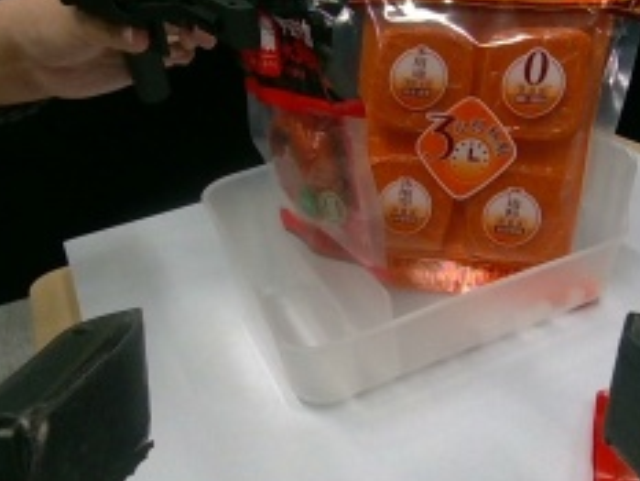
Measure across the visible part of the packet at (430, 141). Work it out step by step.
True size ≈ 20.1 cm
Edge pixels: (256, 141), (589, 141)
Size in pixels = 589 - 256 = 333 px
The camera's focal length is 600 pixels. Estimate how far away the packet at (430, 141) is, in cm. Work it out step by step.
Distance from the camera = focal length × true size / size in pixels = 600 × 20.1 / 333 = 36.2 cm
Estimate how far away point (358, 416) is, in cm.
33.0
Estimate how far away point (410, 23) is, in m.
0.362
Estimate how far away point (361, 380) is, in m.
0.331
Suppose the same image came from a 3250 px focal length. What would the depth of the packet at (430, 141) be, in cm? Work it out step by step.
Distance from the camera = focal length × true size / size in pixels = 3250 × 20.1 / 333 = 196.2 cm
